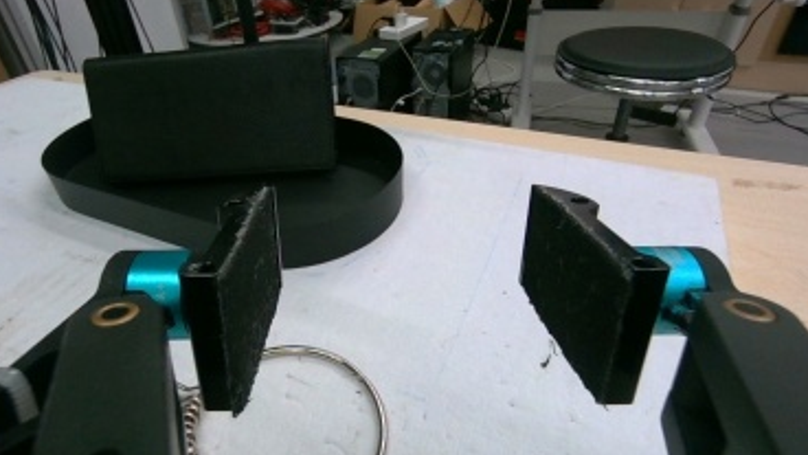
the black wallet at <220, 111> longest dimension: 18.5 centimetres
